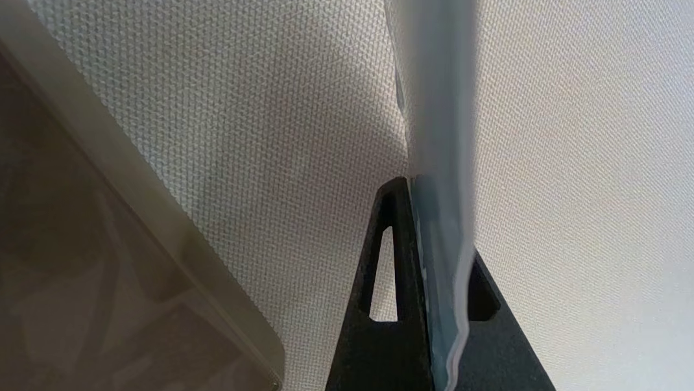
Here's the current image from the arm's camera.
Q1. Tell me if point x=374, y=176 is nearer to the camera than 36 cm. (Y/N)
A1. Y

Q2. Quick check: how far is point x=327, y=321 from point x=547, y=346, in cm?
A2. 15.3 cm

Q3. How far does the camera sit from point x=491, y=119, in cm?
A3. 17.7 cm

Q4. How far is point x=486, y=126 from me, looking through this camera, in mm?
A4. 175 mm

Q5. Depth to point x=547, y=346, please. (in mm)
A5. 248 mm

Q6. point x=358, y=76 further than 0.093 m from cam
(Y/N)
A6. Y

